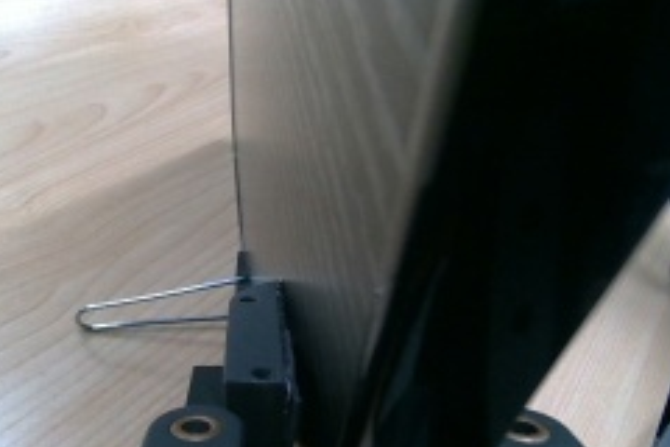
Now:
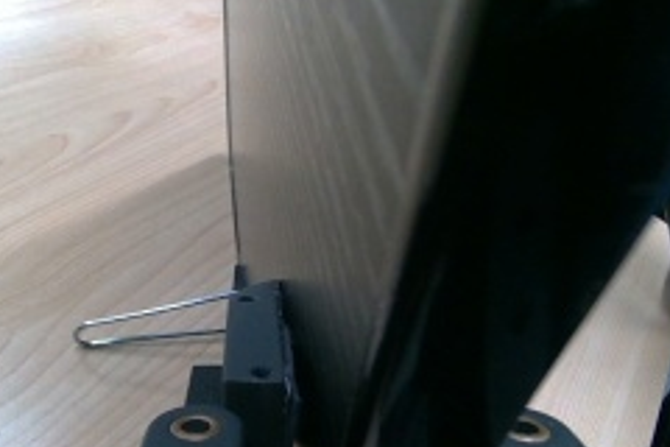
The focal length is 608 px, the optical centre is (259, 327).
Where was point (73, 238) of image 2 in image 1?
[113, 200]
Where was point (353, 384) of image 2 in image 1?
on the gripper
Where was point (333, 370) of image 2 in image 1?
on the gripper
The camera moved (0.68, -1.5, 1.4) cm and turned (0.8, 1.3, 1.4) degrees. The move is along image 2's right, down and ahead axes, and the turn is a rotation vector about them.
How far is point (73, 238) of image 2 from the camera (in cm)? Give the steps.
Same point in image 1: (113, 200)
Lens distortion: small
With the camera's turn undone = (113, 200) rotated by (-0.8, -1.3, -1.4) degrees = (96, 212)
Disparity in y = 212 - 238 = -26 px
Pixels from centre = 212 - 327 = -115 px
Depth = (focal length · move down - pixels from centre · move ahead) / disparity = (608 · (-1.5) - (-115) · 1.4) / (-26) = (-912 - (-161)) / (-26) = -751 / (-26) = 28.9 cm
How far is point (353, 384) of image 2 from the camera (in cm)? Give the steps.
Same point in image 1: it moves with the camera, so can't triangulate
Depth by eye ≈ 6.3 cm
